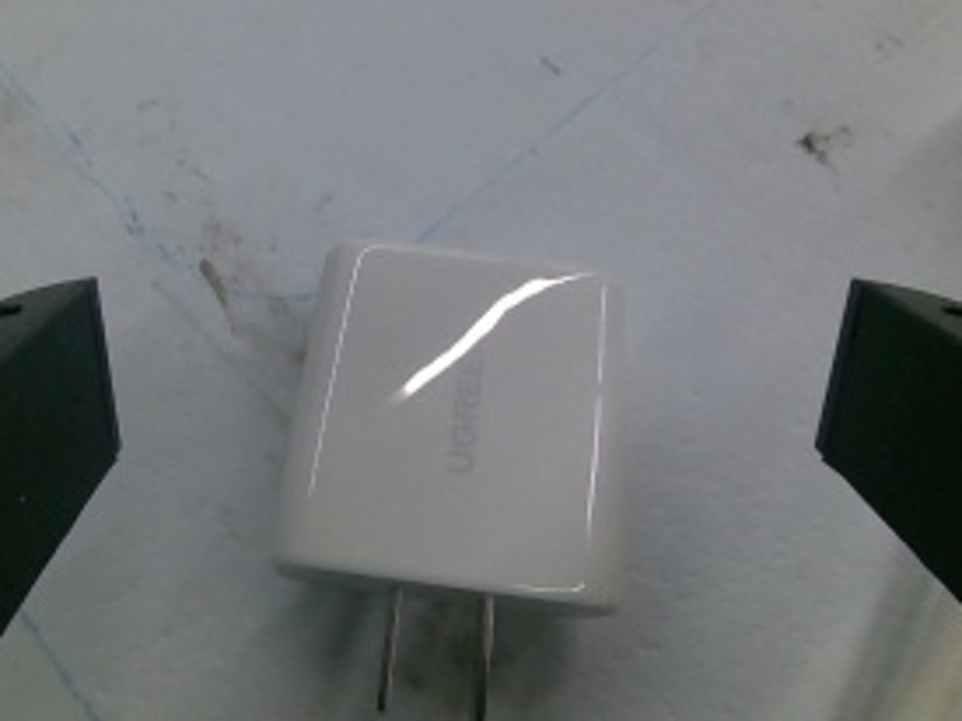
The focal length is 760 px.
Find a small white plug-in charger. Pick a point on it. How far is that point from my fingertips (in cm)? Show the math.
Where the fingertips would meet: at (467, 314), depth ≈ 11.2 cm
Small white plug-in charger: at (453, 418), depth ≈ 10.6 cm
Ahead = object depth - fingertip depth = 10.6 - 11.2 = -0.6 cm
Right of the fingertips ≈ -0.2 cm
Down from the fingertips ≈ 1.4 cm
Distance = √(ahead² + right² + down²) = √((-0.6)² + (-0.2)² + 1.4²) = 1.5 cm
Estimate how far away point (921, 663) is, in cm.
11.8
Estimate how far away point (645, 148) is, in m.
0.159
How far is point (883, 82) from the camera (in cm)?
16.9
